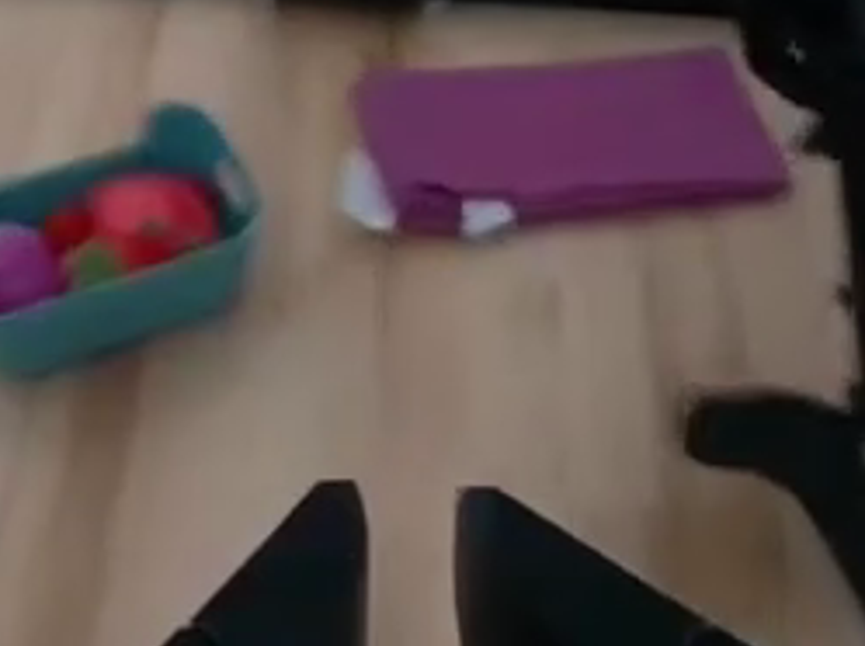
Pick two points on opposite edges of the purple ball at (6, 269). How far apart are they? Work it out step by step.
Actual size ≈ 4.1 cm
Edges: (6, 224), (6, 310)
Apparent size = 310 - 224 = 86 px
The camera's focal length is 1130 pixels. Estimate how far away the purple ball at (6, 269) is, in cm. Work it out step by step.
Distance from the camera = focal length · actual size / apparent size = 1130 · 4.1 / 86 = 53.9 cm
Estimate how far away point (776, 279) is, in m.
0.585
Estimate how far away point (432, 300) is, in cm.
56.9
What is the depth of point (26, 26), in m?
0.684
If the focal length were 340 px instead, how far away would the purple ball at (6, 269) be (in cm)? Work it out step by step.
Distance from the camera = focal length · actual size / apparent size = 340 · 4.1 / 86 = 16.2 cm
